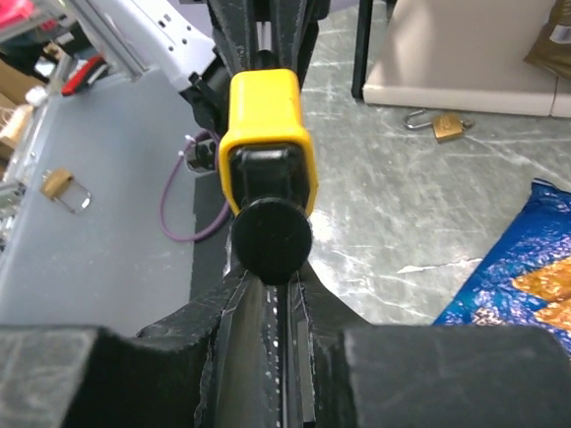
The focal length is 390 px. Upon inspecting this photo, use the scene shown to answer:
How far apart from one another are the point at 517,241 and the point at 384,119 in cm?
24.3

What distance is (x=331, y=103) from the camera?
0.585 m

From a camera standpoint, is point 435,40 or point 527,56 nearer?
point 527,56

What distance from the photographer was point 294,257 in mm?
107

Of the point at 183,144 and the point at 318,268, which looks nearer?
the point at 318,268

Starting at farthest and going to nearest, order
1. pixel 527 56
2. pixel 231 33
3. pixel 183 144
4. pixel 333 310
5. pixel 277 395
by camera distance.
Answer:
pixel 183 144, pixel 527 56, pixel 277 395, pixel 231 33, pixel 333 310

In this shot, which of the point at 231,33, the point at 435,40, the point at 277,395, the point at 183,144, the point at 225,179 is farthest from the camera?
the point at 183,144

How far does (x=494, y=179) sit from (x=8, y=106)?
2410mm

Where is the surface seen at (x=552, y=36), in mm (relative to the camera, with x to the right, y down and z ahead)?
(318, -211, 452)

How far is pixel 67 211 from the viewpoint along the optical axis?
2.181ft

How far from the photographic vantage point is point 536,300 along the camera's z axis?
13.36 inches

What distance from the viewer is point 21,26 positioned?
115.1 cm

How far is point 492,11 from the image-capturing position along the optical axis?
0.525 m

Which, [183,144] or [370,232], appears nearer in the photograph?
[370,232]

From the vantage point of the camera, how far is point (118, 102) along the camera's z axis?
0.774 m

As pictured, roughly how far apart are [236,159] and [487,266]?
345 millimetres

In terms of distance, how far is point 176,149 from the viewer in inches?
25.43

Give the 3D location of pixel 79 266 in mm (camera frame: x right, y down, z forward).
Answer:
(-315, 80, 590)

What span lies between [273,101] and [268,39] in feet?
0.148

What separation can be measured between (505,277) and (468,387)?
15.09 inches

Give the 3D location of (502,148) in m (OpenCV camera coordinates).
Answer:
(0.259, -0.079, 0.456)

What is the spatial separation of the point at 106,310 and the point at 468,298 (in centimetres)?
45.4

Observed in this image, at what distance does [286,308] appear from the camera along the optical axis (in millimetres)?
456
